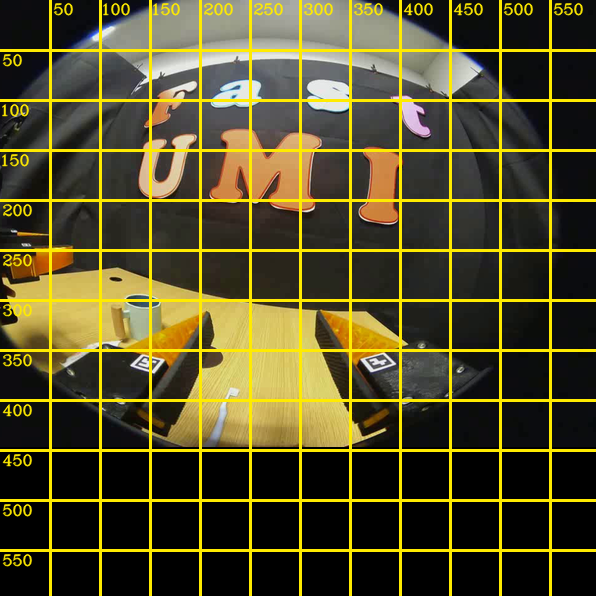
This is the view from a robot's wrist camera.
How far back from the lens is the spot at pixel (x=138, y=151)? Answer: 571 mm.
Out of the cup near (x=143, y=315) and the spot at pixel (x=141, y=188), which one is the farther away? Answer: The spot at pixel (x=141, y=188).
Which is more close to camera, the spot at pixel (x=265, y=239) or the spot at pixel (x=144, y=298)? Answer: The spot at pixel (x=144, y=298).
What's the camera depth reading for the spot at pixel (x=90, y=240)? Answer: 497 mm.
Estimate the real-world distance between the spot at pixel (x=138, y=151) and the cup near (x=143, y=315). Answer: 747 mm.
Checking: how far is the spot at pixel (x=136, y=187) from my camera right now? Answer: 577 mm.
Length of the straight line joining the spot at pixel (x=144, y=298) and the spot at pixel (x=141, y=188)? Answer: 562 mm.
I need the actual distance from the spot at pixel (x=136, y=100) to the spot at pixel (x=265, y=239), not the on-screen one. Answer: 1015 mm.
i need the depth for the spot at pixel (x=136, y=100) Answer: 548 mm.
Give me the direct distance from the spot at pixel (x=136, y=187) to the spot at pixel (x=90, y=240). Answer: 366 mm.
